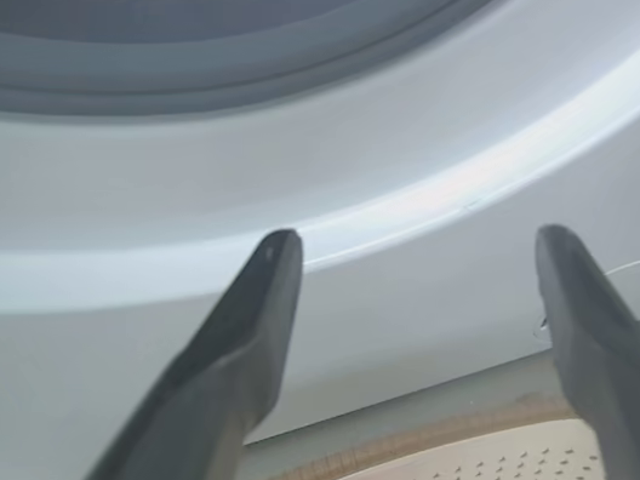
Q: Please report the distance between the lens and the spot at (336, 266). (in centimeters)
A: About 27.7 centimeters
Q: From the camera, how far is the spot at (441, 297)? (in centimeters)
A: About 31.9 centimeters
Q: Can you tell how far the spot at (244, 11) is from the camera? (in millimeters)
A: About 235 millimeters
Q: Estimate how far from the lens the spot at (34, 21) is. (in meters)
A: About 0.220 meters
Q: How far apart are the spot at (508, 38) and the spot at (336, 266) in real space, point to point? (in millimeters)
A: About 125 millimeters
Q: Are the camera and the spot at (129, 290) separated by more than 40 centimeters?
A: No
